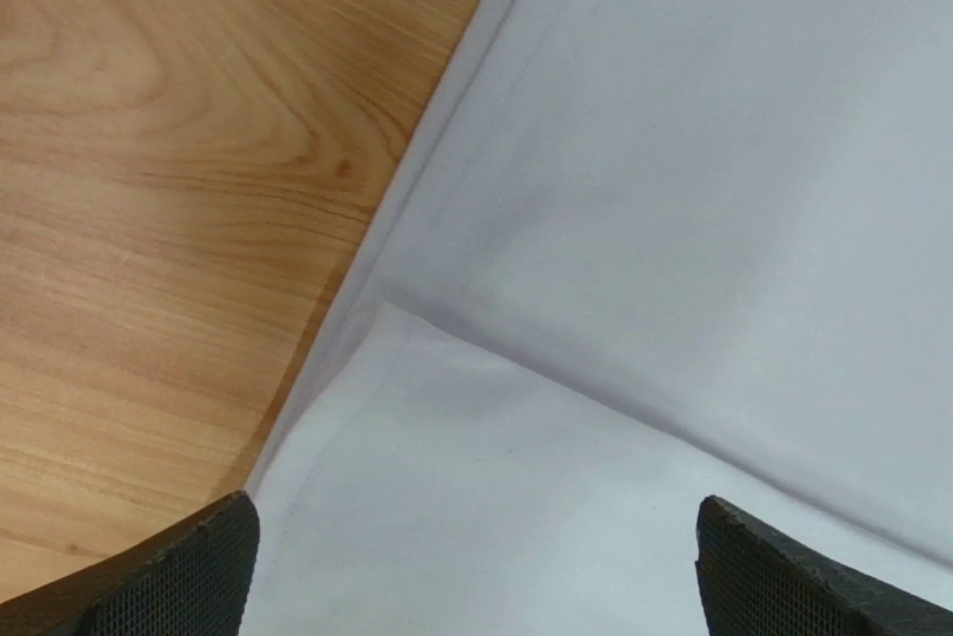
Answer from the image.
Distance from the claw tips to the white cloth at (811,214) is estimated at 146 millimeters.
